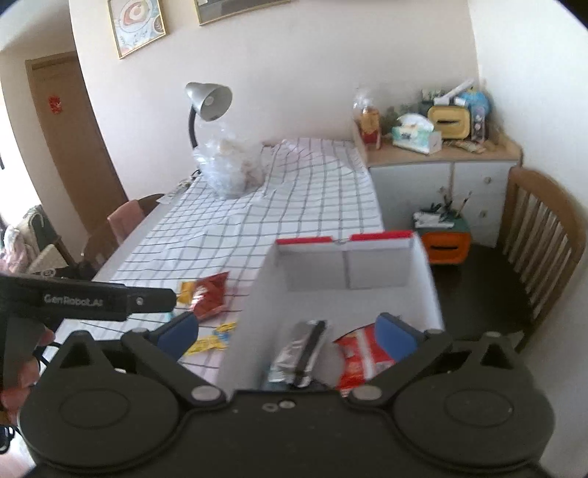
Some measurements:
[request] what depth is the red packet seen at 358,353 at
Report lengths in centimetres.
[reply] It's roughly 30.6 centimetres from the lens.
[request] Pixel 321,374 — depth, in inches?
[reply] The depth is 13.1 inches.
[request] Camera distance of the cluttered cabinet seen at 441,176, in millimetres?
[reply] Depth: 768 millimetres.
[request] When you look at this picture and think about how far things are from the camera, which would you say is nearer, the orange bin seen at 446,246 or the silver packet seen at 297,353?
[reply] The silver packet is in front.
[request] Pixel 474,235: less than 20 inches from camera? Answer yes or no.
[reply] No.
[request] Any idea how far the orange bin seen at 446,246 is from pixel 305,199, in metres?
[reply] Close to 0.454 metres.
